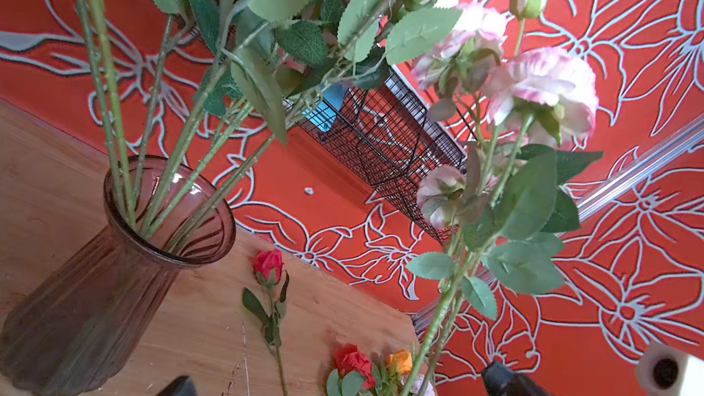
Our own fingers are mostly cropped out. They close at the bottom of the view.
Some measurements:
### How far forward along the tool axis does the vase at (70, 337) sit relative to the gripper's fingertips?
12.3 centimetres

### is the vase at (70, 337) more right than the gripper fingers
no

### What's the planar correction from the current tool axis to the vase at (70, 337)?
21.9 centimetres to the left and 10.9 centimetres down

